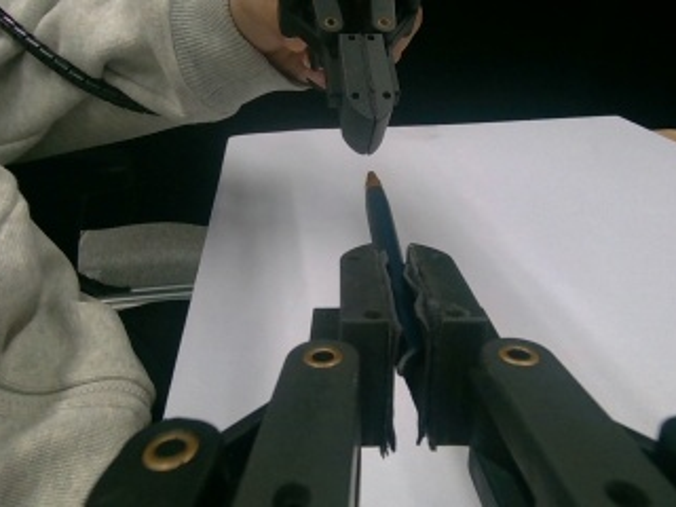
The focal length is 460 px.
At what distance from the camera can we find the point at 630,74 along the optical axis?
3.564ft

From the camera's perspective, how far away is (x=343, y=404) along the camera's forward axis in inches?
2.39

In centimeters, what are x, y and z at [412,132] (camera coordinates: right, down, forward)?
(8.8, -14.2, 53.4)

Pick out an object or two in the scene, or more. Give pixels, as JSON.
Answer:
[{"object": "pencil", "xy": [377, 212]}]

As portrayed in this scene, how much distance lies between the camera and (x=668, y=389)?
209mm

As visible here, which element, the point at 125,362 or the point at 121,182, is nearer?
the point at 125,362

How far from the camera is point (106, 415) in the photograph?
0.771ft

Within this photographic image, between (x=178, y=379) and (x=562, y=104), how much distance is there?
1.123 m

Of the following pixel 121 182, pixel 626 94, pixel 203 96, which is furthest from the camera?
pixel 626 94

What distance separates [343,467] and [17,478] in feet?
0.695

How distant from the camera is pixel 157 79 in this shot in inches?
13.33

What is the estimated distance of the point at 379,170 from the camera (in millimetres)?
437

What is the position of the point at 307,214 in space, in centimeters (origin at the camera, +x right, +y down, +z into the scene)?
(-2.4, -3.1, 36.4)

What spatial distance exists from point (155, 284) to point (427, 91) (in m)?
1.124

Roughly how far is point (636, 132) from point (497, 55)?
1.670 feet

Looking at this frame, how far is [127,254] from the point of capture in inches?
64.82

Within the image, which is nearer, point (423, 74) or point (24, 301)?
point (24, 301)

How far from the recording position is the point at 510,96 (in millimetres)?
1014
